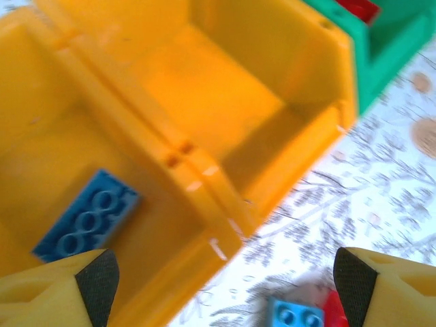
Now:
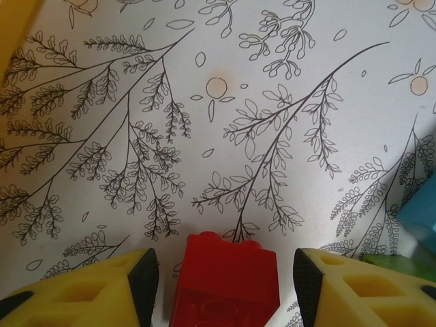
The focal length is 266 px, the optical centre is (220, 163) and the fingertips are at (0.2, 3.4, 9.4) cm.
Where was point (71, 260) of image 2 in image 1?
[269, 283]
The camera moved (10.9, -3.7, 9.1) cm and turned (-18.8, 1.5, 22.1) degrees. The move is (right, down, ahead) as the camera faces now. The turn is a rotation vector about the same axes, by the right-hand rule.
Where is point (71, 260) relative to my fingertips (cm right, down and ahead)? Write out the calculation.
Same point in image 1: (269, 283)
Lens distortion: small
Corrected for the turn = (269, 283) rotated by (18.8, -1.5, -22.1) degrees = (281, 167)
Parallax in x = 281 − 71 = 210 px
Pixels from centre = 281 − 220 = 61 px
Depth = (focal length × move right − pixels from centre × move ahead) / parallax = (266 × 10.9 − 61 × 9.1) / 210 = (2899.4 − 555.1) / 210 = 2344.3 / 210 = 11.2 cm
Right of the camera = (x − centre x) × depth / focal length = (71 − 220) × 11.2 / 266 = -6.3 cm
Down from the camera = (y − centre y) × depth / focal length = (260 − 163) × 11.2 / 266 = 4.1 cm
Offset = (right, down, depth) − fingertips = (-6.3, 4.1, 11.2) − (0.2, 3.4, 9.4) = (-6.5, 0.7, 1.8) cm
Would the fingertips close on that exact spot? no
